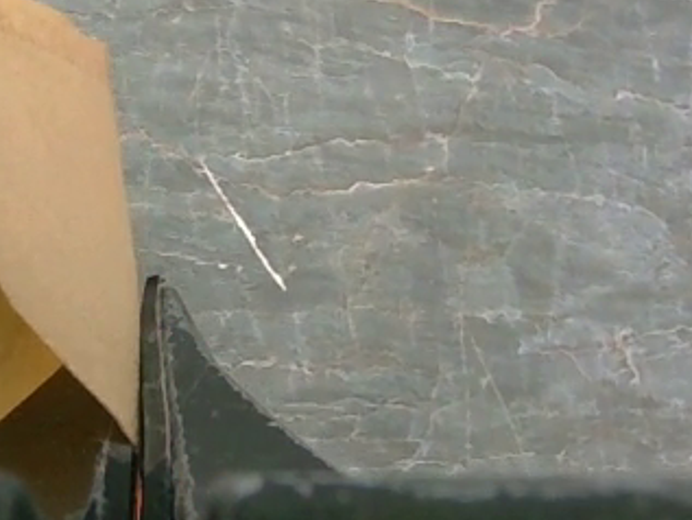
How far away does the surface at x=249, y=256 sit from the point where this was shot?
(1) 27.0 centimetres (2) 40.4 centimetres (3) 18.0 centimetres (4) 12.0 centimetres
2
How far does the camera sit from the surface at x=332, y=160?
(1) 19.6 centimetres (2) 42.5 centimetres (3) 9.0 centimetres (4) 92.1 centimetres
2
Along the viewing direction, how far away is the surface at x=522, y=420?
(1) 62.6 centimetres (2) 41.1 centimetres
2
